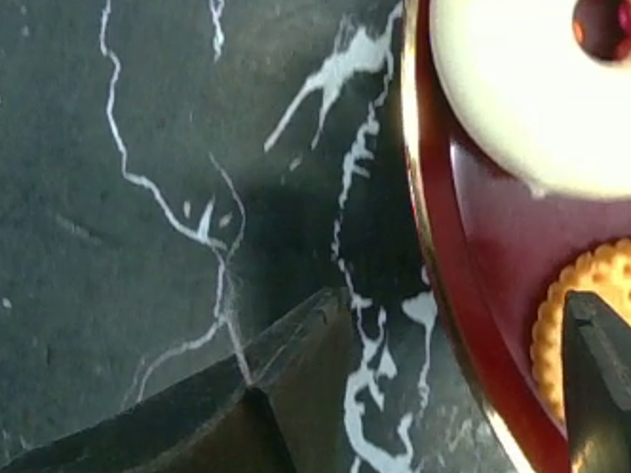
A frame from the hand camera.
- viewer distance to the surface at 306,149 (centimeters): 19
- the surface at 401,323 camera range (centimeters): 19
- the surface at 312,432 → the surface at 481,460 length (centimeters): 9
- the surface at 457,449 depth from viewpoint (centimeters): 20
